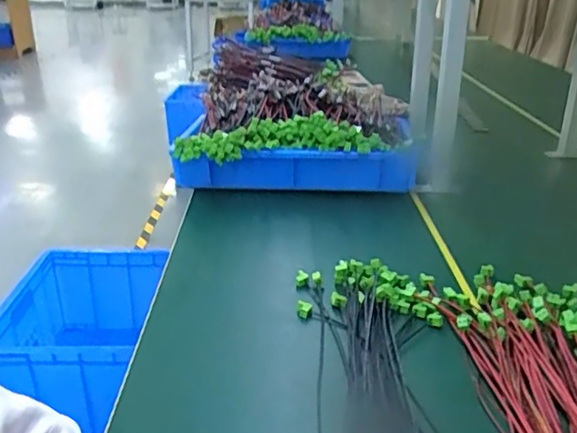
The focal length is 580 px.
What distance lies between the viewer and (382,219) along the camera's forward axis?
1028 millimetres

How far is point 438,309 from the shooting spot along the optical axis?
69.6 centimetres

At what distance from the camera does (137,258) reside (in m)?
1.506

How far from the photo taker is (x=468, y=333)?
0.656 m

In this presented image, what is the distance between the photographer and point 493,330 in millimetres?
647

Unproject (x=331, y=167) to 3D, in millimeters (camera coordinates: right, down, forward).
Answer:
(77, -88, 1048)

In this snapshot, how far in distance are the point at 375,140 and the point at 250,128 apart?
0.228 metres

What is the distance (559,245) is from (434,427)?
1.122 meters

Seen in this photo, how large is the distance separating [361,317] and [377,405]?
0.139 m

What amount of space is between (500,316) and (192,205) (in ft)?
1.981

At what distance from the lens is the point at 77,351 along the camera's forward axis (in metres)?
1.136

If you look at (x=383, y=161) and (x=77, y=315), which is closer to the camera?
(x=383, y=161)

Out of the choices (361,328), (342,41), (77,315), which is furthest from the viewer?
(342,41)

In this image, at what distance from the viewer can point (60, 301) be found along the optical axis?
1565mm

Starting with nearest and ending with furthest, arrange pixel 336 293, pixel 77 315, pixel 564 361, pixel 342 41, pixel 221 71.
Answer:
pixel 564 361 → pixel 336 293 → pixel 221 71 → pixel 77 315 → pixel 342 41

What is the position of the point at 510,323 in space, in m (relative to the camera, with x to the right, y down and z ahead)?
(0.247, 0.119, 0.650)

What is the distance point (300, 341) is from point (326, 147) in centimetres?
44.9

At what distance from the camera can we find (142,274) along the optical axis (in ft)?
5.014

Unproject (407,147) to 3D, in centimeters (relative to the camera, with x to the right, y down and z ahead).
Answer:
(20.5, -11.9, 100.4)

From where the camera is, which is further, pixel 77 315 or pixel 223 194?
pixel 77 315

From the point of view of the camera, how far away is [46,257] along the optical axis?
151.1cm

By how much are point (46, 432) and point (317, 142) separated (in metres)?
0.759

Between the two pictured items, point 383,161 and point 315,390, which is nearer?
point 315,390
